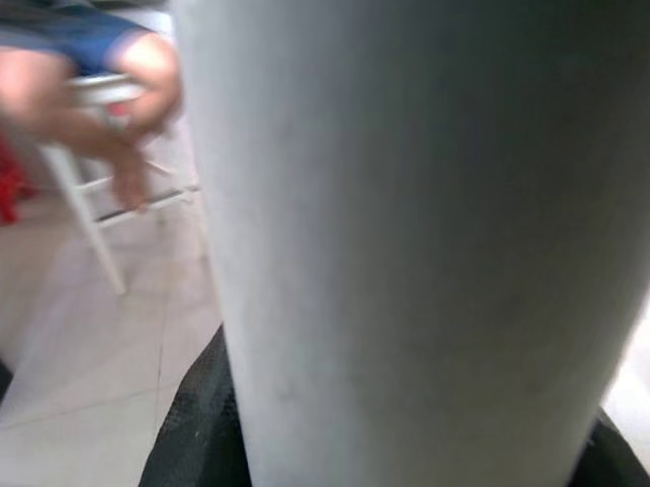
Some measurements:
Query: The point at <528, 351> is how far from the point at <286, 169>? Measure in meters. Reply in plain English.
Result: The actual distance between the point at <286, 169> and the point at <528, 351> is close to 0.039 m.
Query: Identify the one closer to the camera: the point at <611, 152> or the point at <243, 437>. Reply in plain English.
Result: In the depth comparison of the point at <611, 152> and the point at <243, 437>, the closer one is the point at <611, 152>.
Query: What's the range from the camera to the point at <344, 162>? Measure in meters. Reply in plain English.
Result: The camera sees the point at <344, 162> at a depth of 0.047 m.
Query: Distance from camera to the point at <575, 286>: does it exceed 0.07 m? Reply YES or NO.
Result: NO
